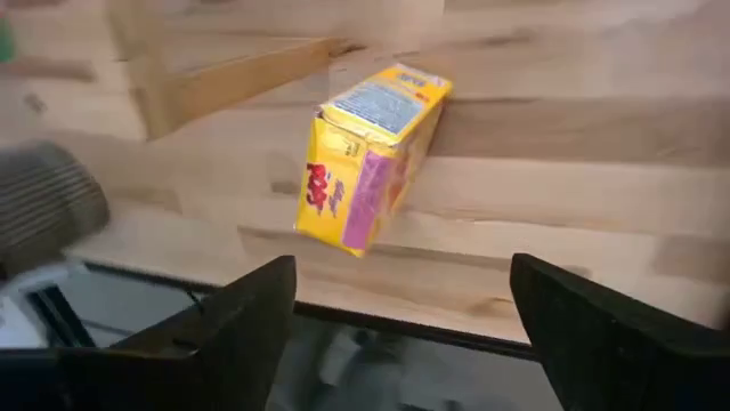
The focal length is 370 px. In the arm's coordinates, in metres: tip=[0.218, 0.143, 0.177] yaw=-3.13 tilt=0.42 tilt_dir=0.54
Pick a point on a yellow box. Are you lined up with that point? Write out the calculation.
Yellow box: pixel (371, 154)
Spot straight below the gripper: (483, 99)
Offset right in the picture ≈ -0.034 m
Offset up in the picture ≈ 0.005 m, ignoring height (the point only appears below the landing spot because of the viewpoint)
Picture right, in the arm's axes = (cos(yaw), sin(yaw)) = (cos(-3.13), sin(-3.13)) = (-1.000, -0.012)
Picture up, in the arm's axes = (-sin(yaw), cos(yaw)) = (0.012, -1.000)
Move = offset right · picture right + offset up · picture up = -0.034 · (-1.000, -0.012) + 0.005 · (0.012, -1.000) = (0.034, -0.005) m
Target = tip + move = (0.218, 0.143) + (0.034, -0.005) = (0.252, 0.138) m
Distance to move = √(0.034² + (-0.005)²) = 0.034 m
Lined up (within 0.02 m)? 0.034 ≥ 0.02, so no
